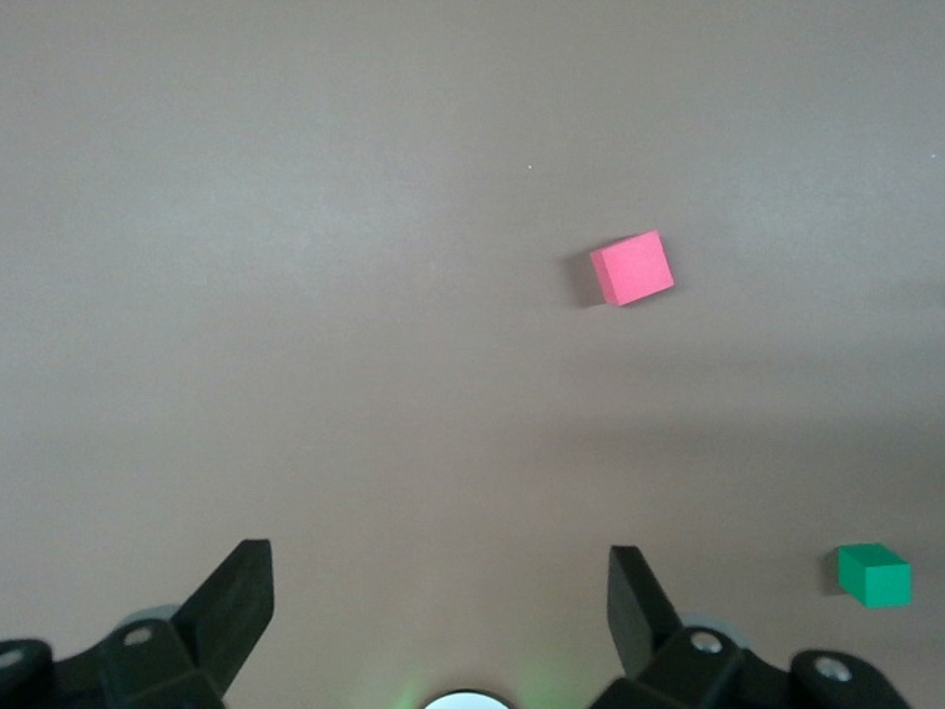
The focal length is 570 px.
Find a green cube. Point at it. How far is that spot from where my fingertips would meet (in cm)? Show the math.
Where the fingertips would meet: pixel (441, 577), depth ≈ 16.4 cm
Green cube: pixel (874, 575), depth ≈ 63.1 cm
Forward = object depth - fingertip depth = 63.1 - 16.4 = 46.7 cm
Right of the fingertips ≈ 45.3 cm
Down from the fingertips ≈ 17.6 cm
Straight-line distance = sqrt(forward^2 + right^2 + down^2) = sqrt(46.7^2 + 45.3^2 + 17.6^2) = 67.4 cm
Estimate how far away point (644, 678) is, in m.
0.092
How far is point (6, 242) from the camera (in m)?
0.639
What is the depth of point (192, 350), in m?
0.655
